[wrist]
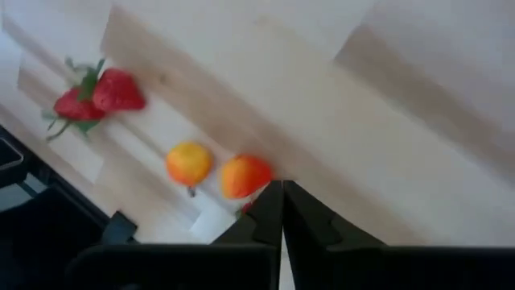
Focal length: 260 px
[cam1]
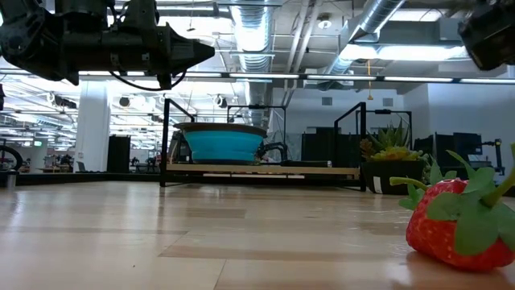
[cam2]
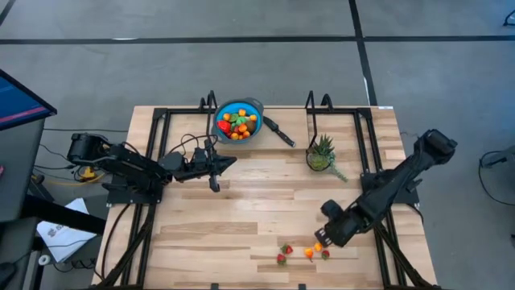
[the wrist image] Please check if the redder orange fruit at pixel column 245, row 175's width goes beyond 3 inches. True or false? false
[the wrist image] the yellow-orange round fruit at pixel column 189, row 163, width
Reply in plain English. Approximately 1.2 inches.
